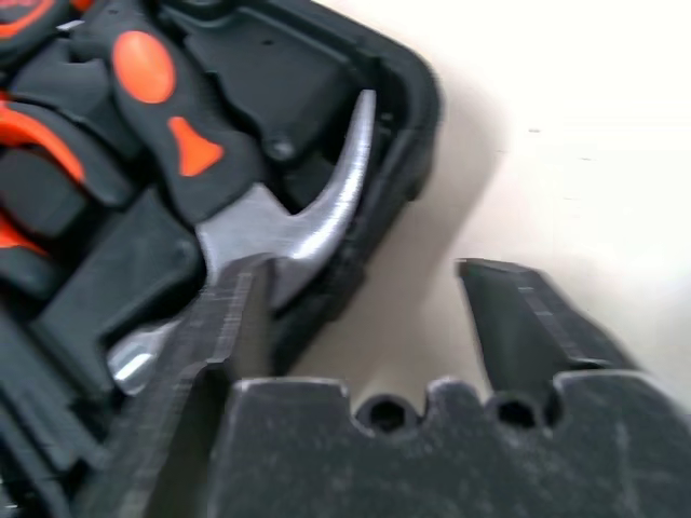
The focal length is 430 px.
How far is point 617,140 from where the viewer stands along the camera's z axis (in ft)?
0.41

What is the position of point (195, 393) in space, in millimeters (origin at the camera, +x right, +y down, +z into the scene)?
(-22, 21, 65)

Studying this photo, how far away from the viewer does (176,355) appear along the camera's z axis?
6.7 centimetres

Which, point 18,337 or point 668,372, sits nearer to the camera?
point 668,372

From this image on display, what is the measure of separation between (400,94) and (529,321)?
0.08 m

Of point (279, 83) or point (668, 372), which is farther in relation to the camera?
point (279, 83)

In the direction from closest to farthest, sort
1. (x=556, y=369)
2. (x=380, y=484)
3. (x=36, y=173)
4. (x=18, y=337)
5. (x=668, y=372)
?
(x=380, y=484), (x=556, y=369), (x=668, y=372), (x=18, y=337), (x=36, y=173)

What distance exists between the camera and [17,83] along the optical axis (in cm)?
16.0

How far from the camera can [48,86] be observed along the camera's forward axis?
15.6 cm

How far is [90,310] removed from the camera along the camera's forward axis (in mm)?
125

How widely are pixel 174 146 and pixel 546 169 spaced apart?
114 mm

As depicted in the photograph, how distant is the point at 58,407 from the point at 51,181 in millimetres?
74

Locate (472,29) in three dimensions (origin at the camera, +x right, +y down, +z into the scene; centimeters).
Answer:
(4.4, -7.7, 14.5)

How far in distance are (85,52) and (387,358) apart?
0.16 meters

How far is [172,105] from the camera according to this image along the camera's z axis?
0.14 m

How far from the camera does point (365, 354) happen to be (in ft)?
0.39

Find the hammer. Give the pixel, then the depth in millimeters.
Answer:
[297,233], 116 millimeters

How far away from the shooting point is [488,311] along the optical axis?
0.10 m
